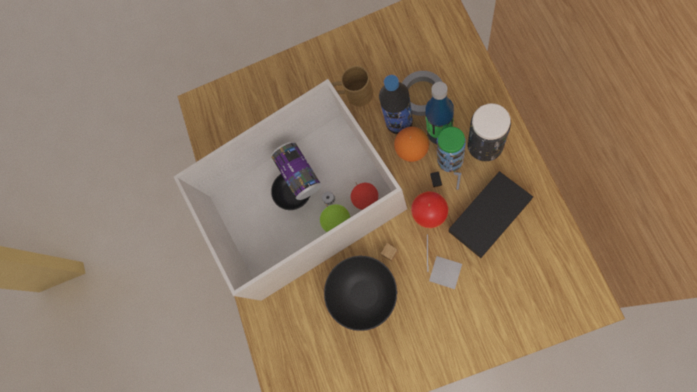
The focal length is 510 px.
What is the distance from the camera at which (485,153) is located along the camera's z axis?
44.27 inches

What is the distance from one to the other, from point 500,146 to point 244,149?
56.8cm

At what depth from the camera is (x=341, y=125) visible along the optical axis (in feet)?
4.147

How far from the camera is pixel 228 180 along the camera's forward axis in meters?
1.251

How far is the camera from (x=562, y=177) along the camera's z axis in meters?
1.542

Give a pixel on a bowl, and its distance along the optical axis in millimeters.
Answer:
(360, 293), 1150 millimeters

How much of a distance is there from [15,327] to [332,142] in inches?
67.57

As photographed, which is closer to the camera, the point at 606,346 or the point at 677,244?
the point at 677,244

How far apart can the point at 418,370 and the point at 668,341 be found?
108.5cm

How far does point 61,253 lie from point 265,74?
1402 millimetres

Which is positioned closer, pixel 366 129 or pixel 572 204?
pixel 366 129

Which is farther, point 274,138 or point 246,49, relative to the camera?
point 246,49

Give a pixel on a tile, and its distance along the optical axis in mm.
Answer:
(445,272), 1130 mm

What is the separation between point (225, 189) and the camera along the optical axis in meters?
1.275

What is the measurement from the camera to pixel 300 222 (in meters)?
1.219

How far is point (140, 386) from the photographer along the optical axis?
1951mm

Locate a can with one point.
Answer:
(295,170)

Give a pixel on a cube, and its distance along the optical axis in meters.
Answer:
(389, 252), 1.138 meters

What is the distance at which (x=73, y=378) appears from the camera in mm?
2006

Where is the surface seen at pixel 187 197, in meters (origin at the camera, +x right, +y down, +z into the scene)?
(-0.347, 0.004, 1.101)

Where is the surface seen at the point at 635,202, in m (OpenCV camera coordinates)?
(0.641, 0.015, 1.143)
